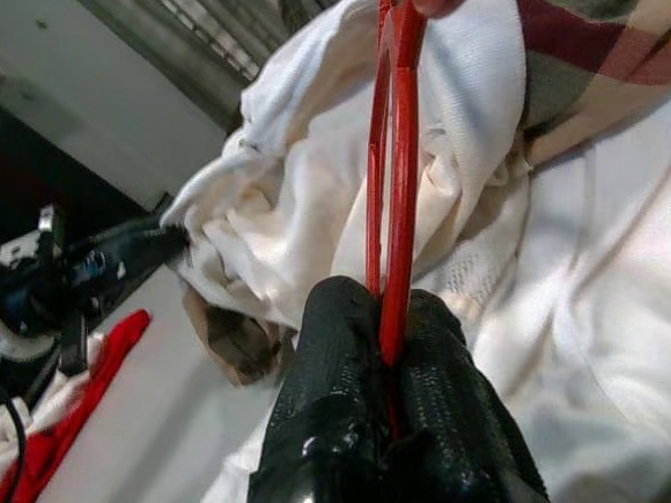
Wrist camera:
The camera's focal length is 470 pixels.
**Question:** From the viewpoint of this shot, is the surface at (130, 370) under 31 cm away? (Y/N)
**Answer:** N

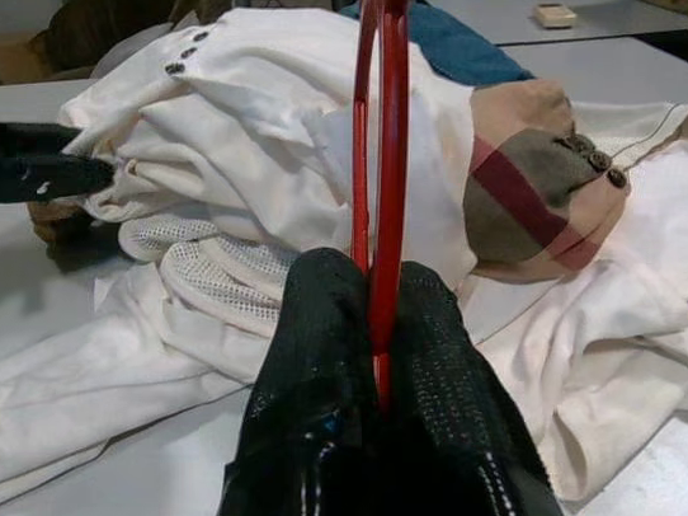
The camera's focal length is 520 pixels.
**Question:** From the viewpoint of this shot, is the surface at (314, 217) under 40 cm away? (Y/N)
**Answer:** Y

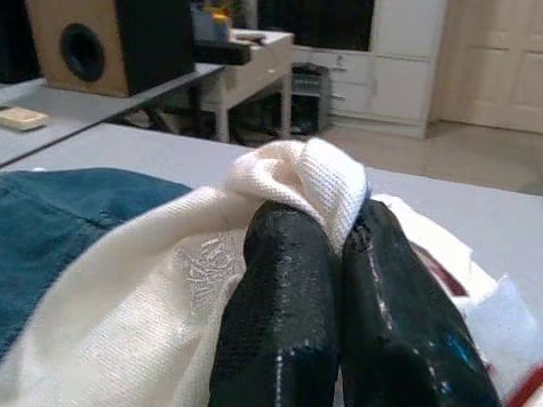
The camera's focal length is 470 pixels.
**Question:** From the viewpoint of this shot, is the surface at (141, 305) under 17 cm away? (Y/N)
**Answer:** Y

